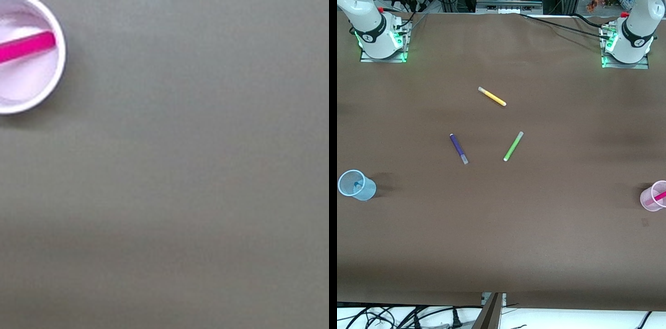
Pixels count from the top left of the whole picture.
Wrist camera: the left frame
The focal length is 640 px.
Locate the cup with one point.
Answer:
(36,76)

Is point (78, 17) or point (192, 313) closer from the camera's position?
point (78, 17)

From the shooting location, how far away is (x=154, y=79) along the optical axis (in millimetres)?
559

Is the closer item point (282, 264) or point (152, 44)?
point (152, 44)

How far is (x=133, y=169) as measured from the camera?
56.7cm

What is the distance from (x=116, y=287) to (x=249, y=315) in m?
0.123

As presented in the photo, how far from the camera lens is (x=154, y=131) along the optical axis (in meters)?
0.565

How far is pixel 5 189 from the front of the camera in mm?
556

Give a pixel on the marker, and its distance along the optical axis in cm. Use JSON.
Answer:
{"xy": [5, 51], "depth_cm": 48.2}

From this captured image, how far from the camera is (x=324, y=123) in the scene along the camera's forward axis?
58.2 cm

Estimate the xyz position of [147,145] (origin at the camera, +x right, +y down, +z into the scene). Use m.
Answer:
(-0.016, -0.018, 0.566)

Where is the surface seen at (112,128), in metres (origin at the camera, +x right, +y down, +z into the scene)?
(-0.047, -0.032, 0.560)

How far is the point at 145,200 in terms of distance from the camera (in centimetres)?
57.1

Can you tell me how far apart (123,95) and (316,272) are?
235mm

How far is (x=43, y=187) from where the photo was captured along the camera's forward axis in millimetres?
559

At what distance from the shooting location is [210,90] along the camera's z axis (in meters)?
0.566

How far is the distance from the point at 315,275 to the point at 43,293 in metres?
0.245

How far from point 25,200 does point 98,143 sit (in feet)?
0.274
